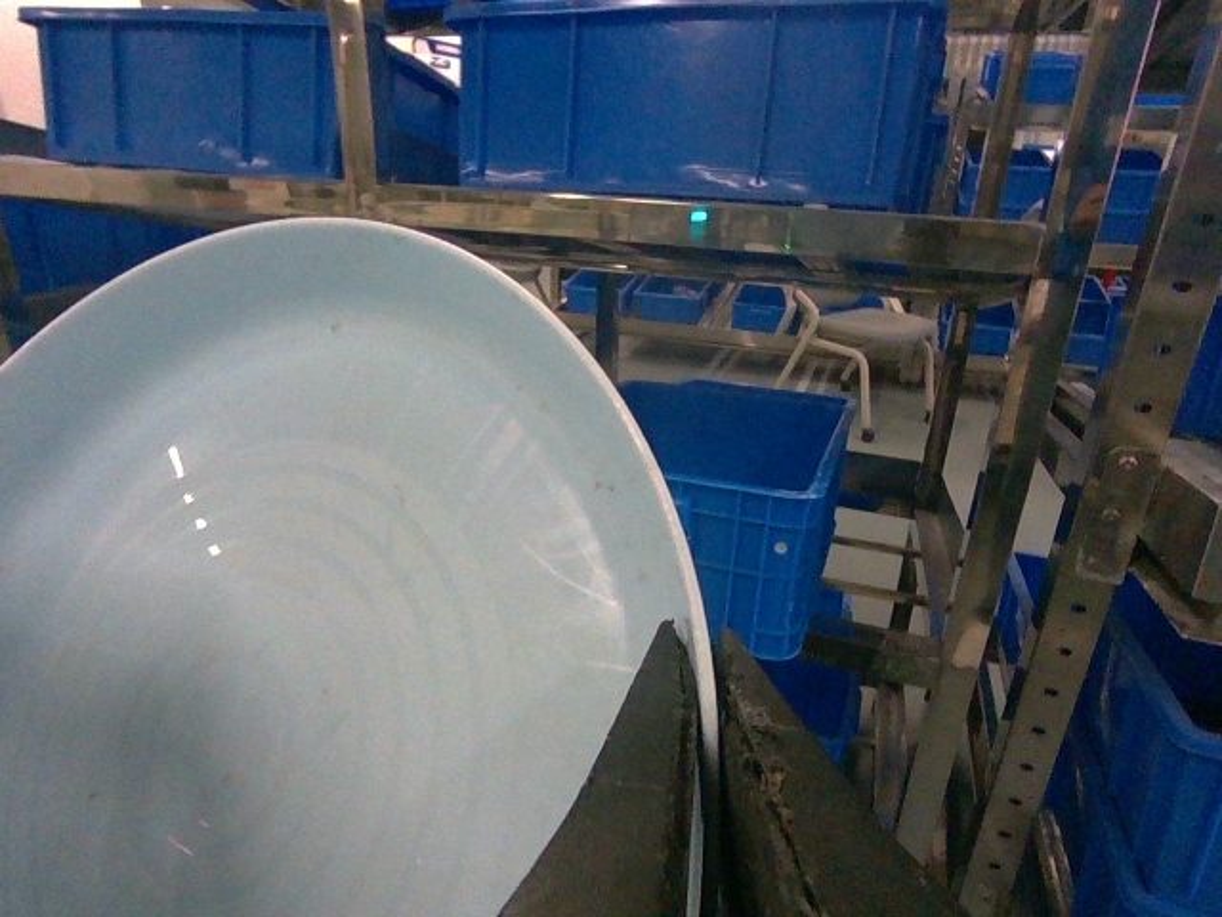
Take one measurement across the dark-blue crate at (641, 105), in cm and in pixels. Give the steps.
Real span: about 45.7 cm
Endpoints: (464, 105), (930, 105)
Span in the image = 930 - 464 = 466 px
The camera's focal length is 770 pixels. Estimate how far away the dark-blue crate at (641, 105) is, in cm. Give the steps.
Distance = focal length * real span / span in the image = 770 * 45.7 / 466 = 75.5 cm
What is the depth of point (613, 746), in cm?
7.5
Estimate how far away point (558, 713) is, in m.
0.109
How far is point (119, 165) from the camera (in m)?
0.991
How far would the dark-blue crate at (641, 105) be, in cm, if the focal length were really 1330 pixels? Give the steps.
Distance = focal length * real span / span in the image = 1330 * 45.7 / 466 = 130.4 cm
